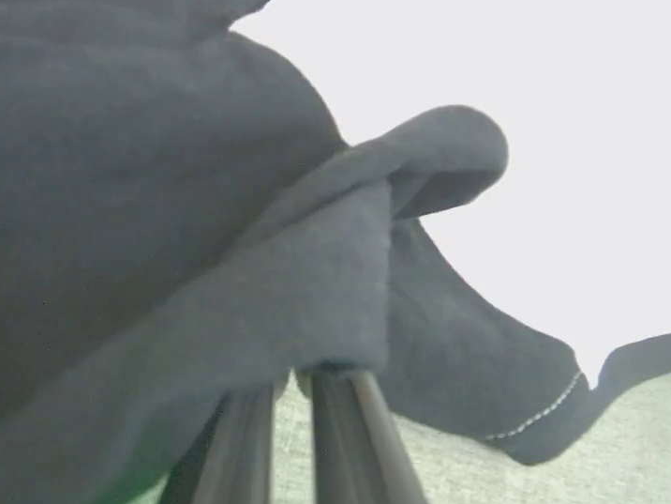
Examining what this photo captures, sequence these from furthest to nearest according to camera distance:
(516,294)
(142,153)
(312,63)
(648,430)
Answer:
(648,430) → (516,294) → (312,63) → (142,153)

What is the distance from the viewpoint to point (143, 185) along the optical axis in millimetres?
117

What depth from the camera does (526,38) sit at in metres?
0.176

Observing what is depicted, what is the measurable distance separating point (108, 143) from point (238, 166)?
0.115ft

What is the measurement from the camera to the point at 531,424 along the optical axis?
15.7cm

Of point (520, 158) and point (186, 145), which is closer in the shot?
point (186, 145)

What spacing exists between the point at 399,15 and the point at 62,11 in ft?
0.352

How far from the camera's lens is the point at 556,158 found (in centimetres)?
18.4

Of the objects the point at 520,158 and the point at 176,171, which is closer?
the point at 176,171

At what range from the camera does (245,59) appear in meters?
0.133

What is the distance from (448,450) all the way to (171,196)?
0.111 meters

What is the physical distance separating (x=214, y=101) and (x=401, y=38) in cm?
7.3

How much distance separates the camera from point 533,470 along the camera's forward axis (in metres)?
0.163

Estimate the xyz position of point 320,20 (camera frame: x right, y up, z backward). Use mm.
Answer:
(-5, 76, -148)

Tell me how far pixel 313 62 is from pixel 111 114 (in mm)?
67

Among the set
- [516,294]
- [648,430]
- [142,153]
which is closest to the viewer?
[142,153]

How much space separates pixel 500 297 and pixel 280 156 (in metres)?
0.092

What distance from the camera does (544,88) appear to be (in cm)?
18.1

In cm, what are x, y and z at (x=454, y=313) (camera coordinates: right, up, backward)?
(3.7, -1.9, -15.2)

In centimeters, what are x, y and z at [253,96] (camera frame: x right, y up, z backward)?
(-2.4, 4.5, -12.9)

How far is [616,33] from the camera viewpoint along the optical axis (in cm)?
18.9

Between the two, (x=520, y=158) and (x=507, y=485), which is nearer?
(x=507, y=485)

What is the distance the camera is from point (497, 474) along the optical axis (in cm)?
15.4
